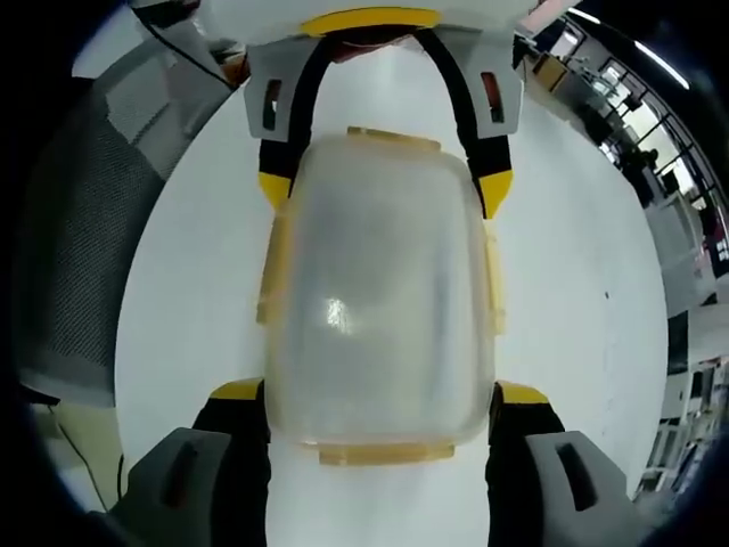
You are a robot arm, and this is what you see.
Depth-wise, which is further back, the surface at (521, 268) or the surface at (218, 205)?
surface at (521, 268)
Depth-wise, which is further back, the surface at (542, 374) or the surface at (432, 116)?
surface at (432, 116)
Depth-wise, which is further back, the surface at (229, 373) or the surface at (197, 150)?
surface at (197, 150)
If you stretched a string from the surface at (199, 171) straight to the surface at (197, 150), how long would it be? I need it in millimeters.
40
how far away is the surface at (542, 374) from the surface at (521, 268)
I need it in millimeters.
109
